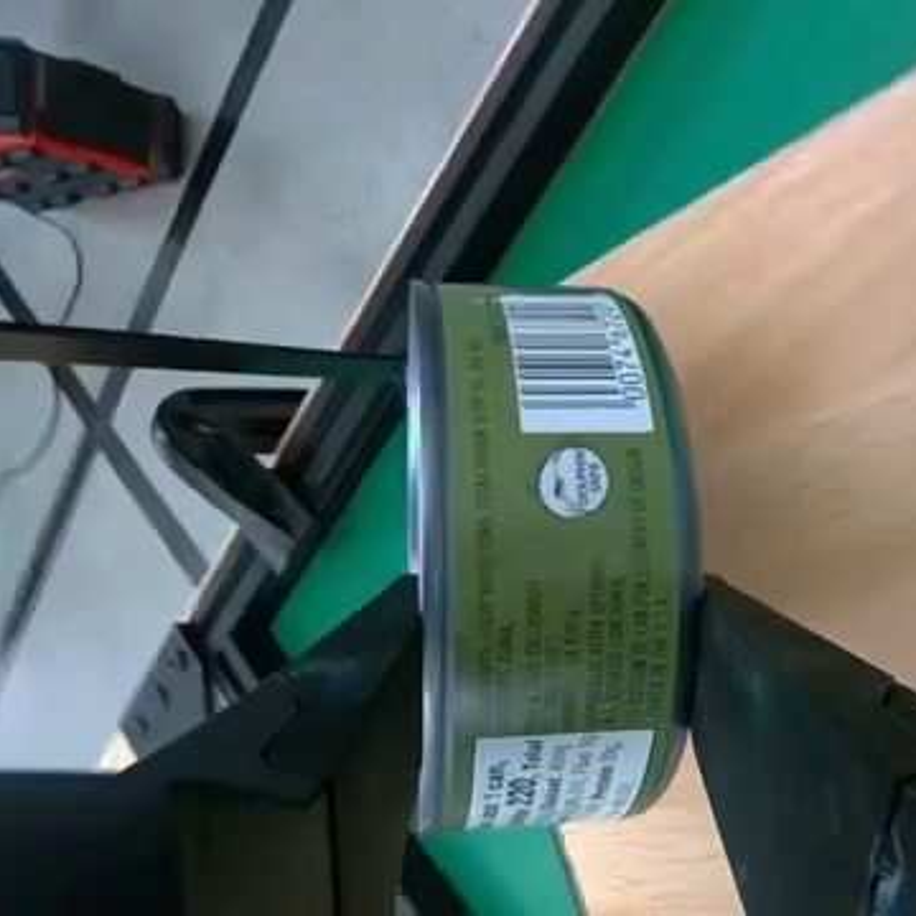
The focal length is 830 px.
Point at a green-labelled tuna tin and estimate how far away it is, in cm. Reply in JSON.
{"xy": [553, 517], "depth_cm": 9.5}
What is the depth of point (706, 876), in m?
0.166
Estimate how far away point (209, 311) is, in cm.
170.9
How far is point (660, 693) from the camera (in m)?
0.098
